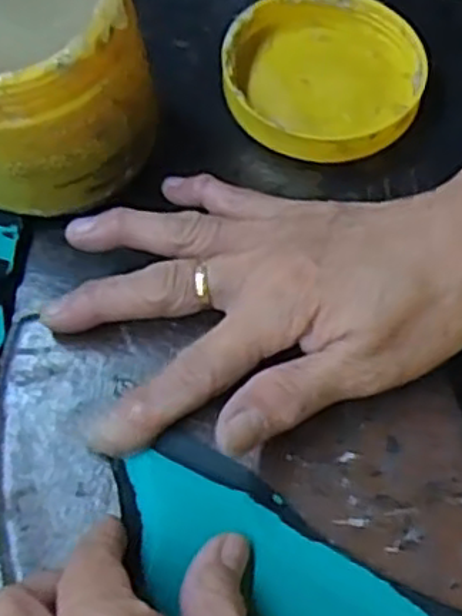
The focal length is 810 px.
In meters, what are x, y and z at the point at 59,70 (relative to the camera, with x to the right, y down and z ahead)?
(-0.062, -0.086, 0.305)

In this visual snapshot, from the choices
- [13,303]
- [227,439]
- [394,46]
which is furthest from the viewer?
[394,46]

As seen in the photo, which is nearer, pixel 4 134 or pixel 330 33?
pixel 4 134

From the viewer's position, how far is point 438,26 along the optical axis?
0.415 metres

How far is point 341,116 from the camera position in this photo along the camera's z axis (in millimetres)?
382

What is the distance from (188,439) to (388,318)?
86 millimetres

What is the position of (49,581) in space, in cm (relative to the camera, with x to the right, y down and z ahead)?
(-5.6, 8.4, 25.1)

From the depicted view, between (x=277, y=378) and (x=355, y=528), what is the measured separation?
6.0 cm

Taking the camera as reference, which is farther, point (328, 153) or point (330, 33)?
point (330, 33)

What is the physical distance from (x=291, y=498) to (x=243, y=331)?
0.204 feet

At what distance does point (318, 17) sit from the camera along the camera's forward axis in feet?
1.354

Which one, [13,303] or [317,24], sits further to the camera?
[317,24]

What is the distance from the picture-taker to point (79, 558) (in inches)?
9.29

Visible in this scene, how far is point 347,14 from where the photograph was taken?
0.410 meters

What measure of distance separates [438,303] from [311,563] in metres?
0.099

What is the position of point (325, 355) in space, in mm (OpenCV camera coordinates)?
(33, 17, 280)

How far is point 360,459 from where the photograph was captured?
29.2 centimetres

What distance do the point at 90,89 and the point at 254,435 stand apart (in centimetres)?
14.9

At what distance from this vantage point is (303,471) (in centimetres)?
29.1

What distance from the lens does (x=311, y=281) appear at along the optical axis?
28.1cm

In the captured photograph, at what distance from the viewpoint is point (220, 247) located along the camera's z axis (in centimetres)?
31.6

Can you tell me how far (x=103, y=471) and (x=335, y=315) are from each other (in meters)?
0.103

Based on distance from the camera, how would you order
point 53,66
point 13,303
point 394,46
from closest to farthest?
point 53,66, point 13,303, point 394,46
